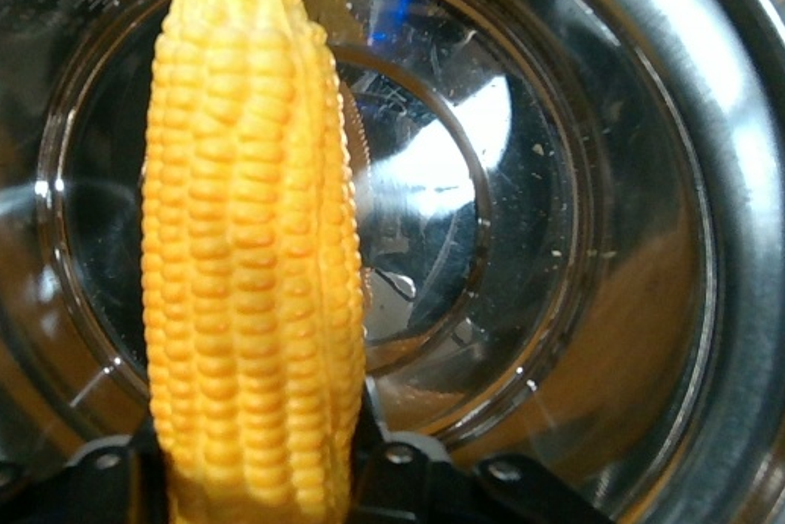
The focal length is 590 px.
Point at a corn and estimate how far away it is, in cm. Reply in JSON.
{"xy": [251, 262], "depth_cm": 10.2}
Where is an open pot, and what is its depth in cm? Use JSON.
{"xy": [639, 125], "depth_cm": 16.3}
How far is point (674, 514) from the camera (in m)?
0.154
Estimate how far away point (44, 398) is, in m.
0.194
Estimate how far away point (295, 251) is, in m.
0.104
